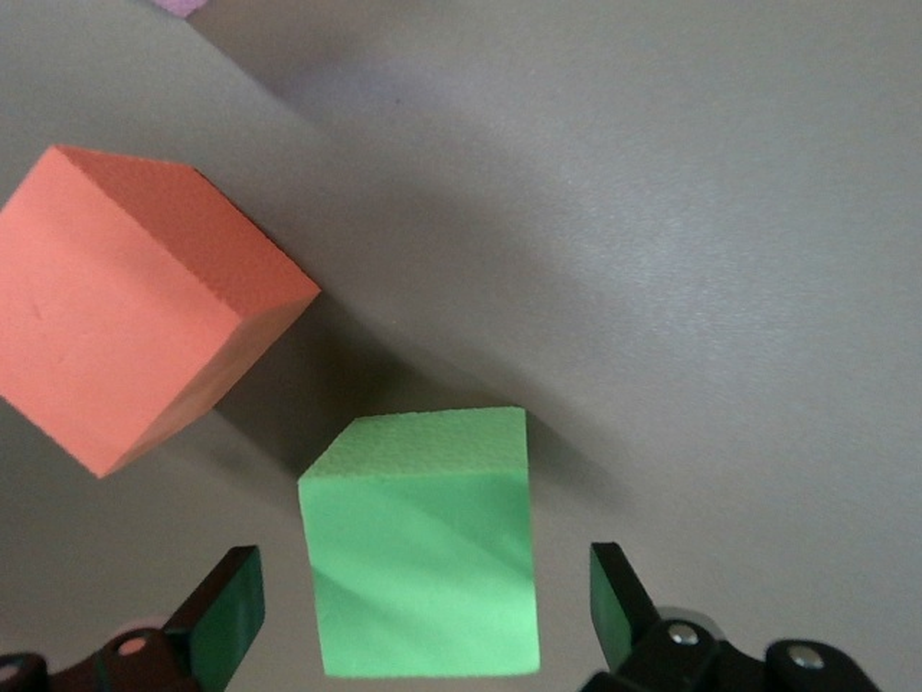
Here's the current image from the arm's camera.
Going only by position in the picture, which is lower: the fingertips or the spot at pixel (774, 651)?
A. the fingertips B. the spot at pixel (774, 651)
B.
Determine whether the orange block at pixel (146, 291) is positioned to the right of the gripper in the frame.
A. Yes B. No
B.
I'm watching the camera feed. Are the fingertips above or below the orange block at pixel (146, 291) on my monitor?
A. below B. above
A.
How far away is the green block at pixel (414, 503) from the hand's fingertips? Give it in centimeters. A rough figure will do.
3 centimeters
